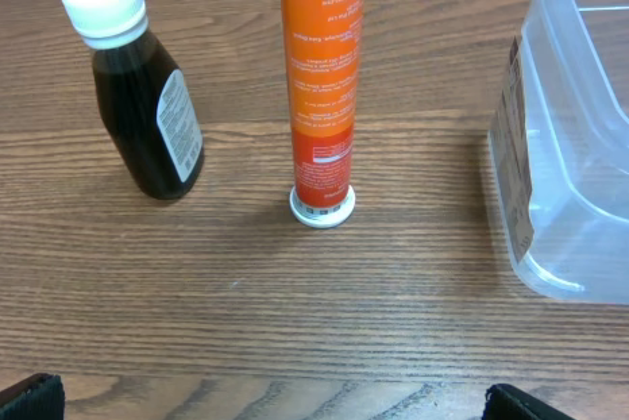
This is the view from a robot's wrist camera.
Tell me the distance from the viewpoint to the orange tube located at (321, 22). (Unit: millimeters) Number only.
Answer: 137
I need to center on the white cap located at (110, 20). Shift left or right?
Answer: left
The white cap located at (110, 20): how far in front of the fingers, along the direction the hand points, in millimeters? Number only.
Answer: 118
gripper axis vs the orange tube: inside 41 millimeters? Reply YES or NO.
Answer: NO
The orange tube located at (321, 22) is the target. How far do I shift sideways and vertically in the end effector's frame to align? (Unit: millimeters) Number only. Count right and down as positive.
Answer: 16, -75
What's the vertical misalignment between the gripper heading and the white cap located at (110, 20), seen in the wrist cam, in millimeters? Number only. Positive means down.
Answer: -76
